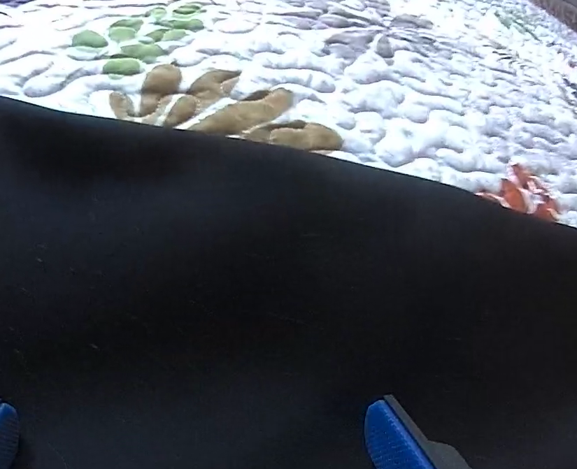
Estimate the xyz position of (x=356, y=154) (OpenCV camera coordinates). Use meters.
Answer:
(0.034, -0.040, 0.210)

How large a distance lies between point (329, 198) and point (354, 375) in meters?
0.058

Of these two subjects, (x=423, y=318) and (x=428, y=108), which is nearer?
(x=423, y=318)

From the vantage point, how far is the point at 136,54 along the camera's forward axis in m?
0.210

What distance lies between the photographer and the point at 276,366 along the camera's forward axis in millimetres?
117

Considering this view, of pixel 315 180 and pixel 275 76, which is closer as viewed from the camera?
pixel 315 180

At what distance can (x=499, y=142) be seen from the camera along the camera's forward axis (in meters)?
0.265

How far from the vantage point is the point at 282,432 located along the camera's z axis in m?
0.109

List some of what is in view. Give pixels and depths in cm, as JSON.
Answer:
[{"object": "floral quilt", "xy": [263, 33], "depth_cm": 25.4}]

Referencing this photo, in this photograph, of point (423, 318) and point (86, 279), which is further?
point (423, 318)

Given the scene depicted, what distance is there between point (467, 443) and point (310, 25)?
0.263 m

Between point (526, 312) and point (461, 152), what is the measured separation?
0.389 feet

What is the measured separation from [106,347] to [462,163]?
21.3 centimetres

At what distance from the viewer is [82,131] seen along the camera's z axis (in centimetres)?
13.3

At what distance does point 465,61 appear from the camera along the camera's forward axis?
32.6 centimetres

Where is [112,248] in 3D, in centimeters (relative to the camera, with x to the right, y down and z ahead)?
(-4.9, 0.4, 11.3)

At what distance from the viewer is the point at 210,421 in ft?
0.344

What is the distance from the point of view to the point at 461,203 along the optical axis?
0.169m
